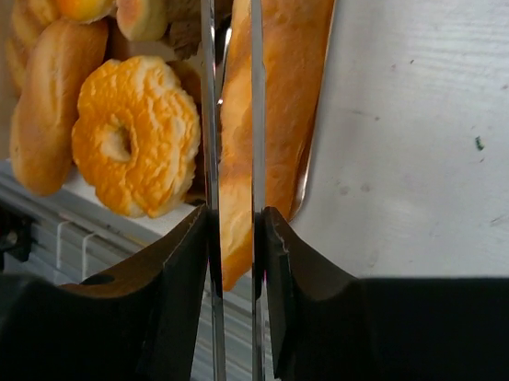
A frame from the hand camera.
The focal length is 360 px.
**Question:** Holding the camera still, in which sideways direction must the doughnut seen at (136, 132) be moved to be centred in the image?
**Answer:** Right.

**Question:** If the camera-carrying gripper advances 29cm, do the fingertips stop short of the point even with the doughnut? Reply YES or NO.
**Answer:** NO.

